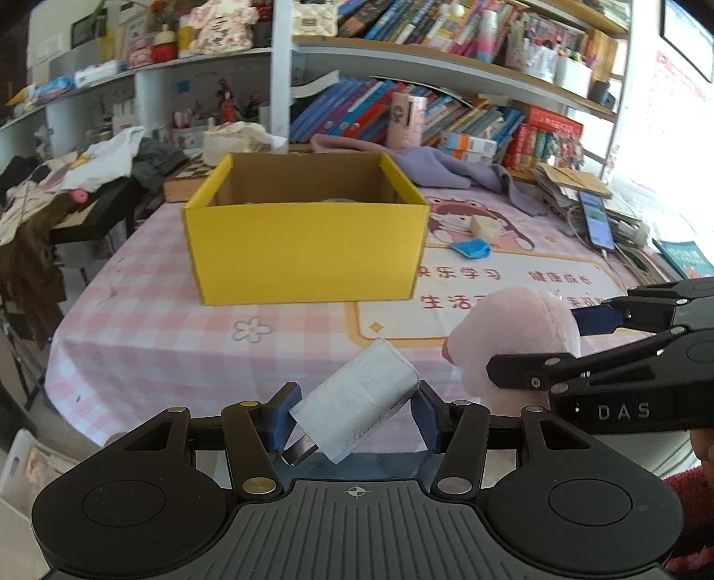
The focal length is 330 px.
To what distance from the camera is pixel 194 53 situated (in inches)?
21.12

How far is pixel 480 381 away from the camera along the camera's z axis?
0.593 ft

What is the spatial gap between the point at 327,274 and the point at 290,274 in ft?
0.126

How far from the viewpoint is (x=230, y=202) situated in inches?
17.78

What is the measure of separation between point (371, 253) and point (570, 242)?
0.514 m

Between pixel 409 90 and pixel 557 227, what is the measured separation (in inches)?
19.57

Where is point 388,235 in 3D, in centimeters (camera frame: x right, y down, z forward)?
(2.9, -7.1, 32.3)

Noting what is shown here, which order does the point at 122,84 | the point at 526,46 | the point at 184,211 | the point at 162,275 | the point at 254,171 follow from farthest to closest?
1. the point at 122,84
2. the point at 526,46
3. the point at 254,171
4. the point at 162,275
5. the point at 184,211

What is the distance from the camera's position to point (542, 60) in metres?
0.564

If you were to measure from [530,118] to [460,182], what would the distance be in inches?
14.70

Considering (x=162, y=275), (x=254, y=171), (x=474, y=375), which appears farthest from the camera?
(x=254, y=171)

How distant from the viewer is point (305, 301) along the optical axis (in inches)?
14.28

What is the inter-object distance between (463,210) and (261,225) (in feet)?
1.530

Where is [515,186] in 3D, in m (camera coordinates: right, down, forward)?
(0.398, -0.309, 0.742)

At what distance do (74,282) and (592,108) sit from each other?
1.923 metres

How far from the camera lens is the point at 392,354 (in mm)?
129

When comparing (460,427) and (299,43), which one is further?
(299,43)

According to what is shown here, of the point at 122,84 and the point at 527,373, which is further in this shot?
the point at 122,84

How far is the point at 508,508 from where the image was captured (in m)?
0.050

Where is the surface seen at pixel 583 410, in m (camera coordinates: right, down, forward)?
(0.080, 0.037, 0.095)

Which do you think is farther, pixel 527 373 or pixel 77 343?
pixel 77 343

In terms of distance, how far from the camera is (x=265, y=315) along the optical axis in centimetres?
34.4

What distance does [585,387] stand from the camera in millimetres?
96
